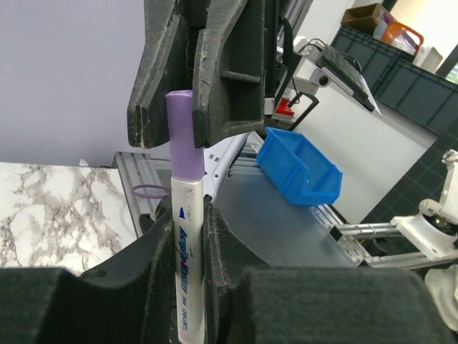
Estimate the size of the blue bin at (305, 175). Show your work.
True size ≈ 26.1 cm
Edge pixels: (265, 139), (332, 202)
Apparent size = √((332 − 265)² + (202 − 139)²) = 92 px
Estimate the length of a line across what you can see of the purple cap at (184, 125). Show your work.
True size ≈ 3.1 cm
Edge pixels: (181, 90), (189, 179)
Apparent size = √((189 − 181)² + (179 − 90)²) = 89 px
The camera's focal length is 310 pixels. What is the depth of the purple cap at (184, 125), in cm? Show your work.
Depth = focal length × true size / apparent size = 310 × 3.1 / 89 = 10.8 cm
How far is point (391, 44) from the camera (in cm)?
212.4
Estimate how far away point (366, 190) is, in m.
2.200
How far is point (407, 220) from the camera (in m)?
0.891
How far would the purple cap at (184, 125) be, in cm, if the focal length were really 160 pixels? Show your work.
Depth = focal length × true size / apparent size = 160 × 3.1 / 89 = 5.6 cm
